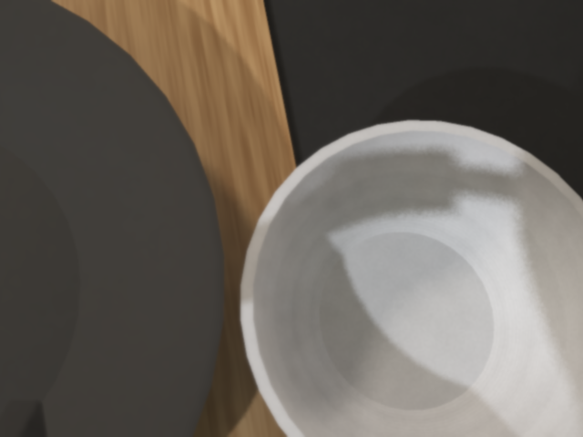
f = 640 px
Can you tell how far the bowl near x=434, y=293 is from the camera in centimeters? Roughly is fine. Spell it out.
Nineteen centimetres.
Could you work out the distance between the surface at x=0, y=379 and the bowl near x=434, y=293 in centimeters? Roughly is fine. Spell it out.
Thirteen centimetres.
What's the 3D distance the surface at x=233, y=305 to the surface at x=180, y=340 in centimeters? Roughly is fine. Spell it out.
Three centimetres.
